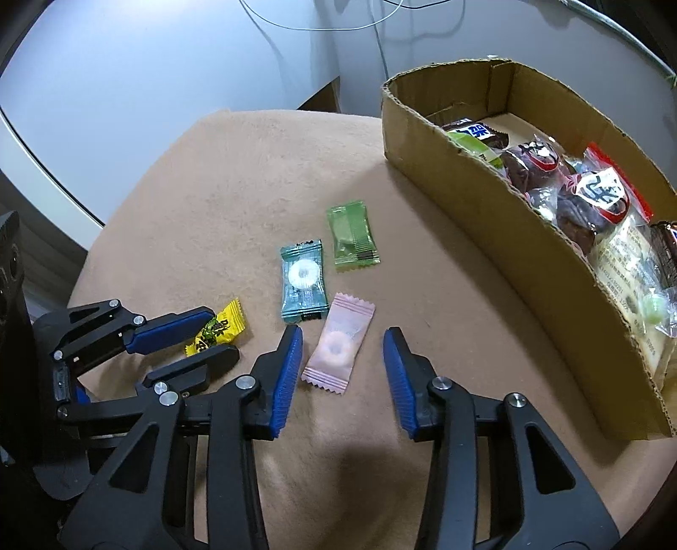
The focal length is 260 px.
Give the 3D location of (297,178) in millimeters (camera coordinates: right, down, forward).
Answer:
(-32, -65, 184)

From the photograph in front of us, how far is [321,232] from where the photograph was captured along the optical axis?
0.158m

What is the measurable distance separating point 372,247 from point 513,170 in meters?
0.091

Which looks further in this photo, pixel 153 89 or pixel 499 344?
pixel 153 89

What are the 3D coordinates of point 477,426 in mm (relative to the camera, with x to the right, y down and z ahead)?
(43, 50, 62)

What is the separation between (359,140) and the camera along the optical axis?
19.2 centimetres

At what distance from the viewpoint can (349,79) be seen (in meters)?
0.548

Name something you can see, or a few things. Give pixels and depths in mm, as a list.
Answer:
- long cardboard box (486, 228): 112 mm
- green candy (352, 238): 149 mm
- cloth (211, 211): 187 mm
- yellow candy (230, 321): 135 mm
- teal candy (304, 281): 140 mm
- pink candy (338, 345): 122 mm

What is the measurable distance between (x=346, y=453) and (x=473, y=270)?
0.376ft

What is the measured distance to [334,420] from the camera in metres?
0.108

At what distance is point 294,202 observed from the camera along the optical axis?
0.173m

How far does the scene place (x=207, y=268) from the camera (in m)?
0.162

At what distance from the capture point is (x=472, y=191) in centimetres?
10.3

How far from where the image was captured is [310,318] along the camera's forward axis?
13.5cm

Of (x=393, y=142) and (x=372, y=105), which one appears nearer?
(x=393, y=142)

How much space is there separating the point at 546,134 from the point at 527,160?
12.2 centimetres

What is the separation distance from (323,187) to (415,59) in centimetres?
50.2

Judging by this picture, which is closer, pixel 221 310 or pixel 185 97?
pixel 221 310
